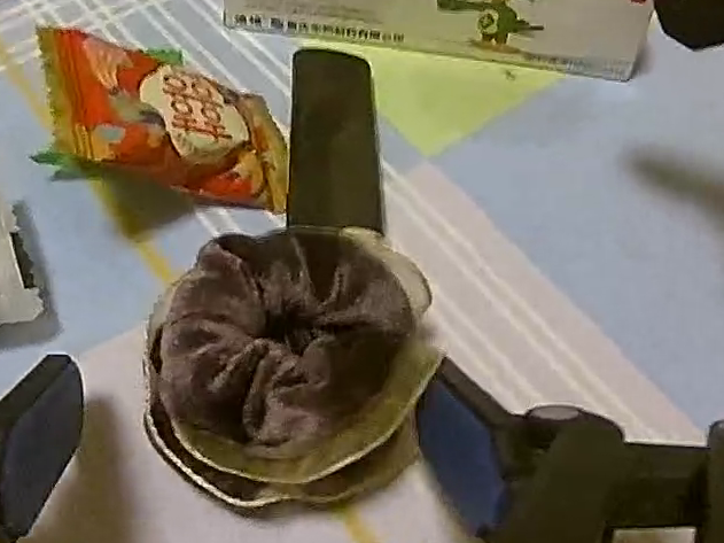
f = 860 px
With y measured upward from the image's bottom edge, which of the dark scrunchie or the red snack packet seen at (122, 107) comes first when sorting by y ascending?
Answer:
The dark scrunchie.
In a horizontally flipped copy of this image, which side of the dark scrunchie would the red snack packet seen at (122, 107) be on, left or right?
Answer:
Right.
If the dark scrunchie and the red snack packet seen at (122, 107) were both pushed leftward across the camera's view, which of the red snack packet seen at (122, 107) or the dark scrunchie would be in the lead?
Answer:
The red snack packet.
